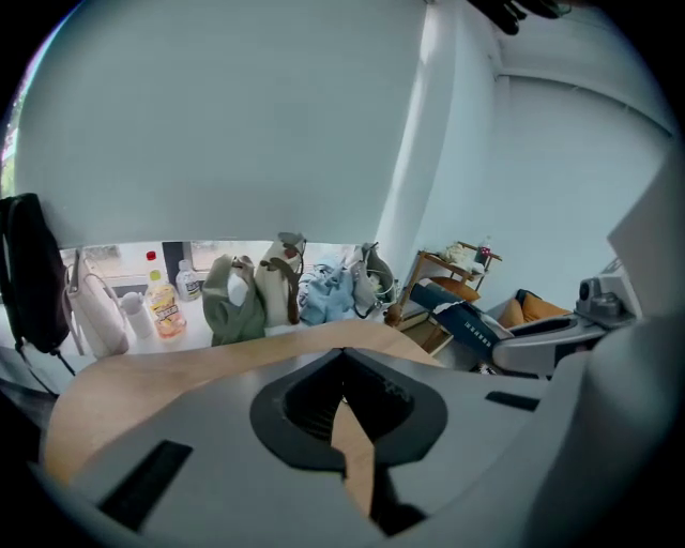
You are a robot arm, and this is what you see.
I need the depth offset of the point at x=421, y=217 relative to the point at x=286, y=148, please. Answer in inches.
9
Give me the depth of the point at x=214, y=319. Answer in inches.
14
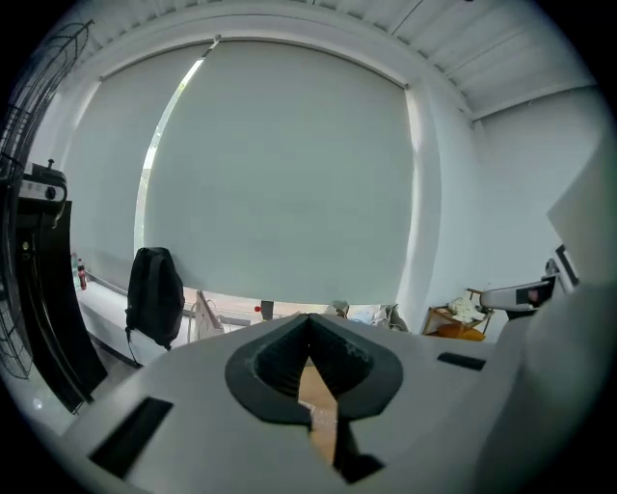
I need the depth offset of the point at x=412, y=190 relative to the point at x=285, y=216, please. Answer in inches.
5
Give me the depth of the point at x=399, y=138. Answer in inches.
31
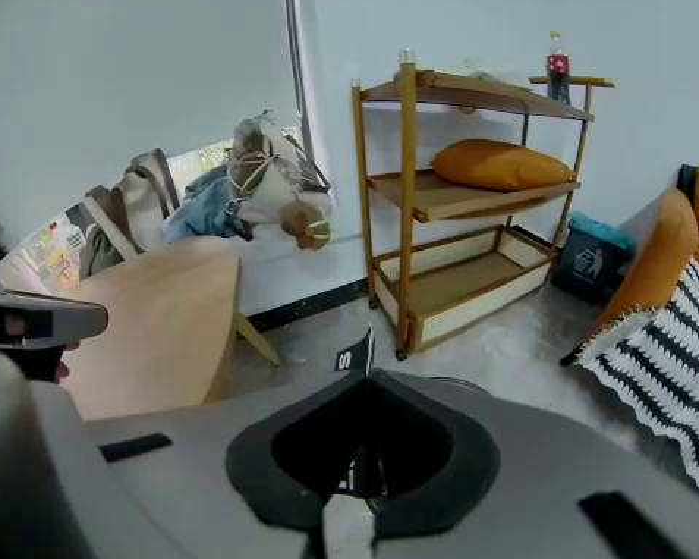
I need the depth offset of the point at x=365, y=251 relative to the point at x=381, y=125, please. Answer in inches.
6
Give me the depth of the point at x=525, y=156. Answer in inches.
16
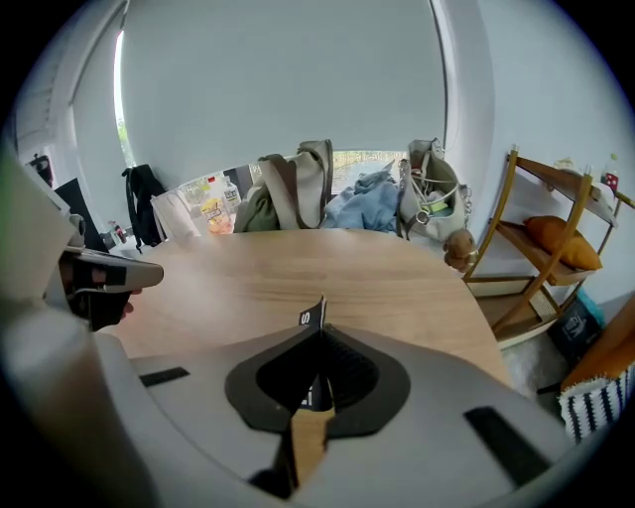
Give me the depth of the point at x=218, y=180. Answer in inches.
21
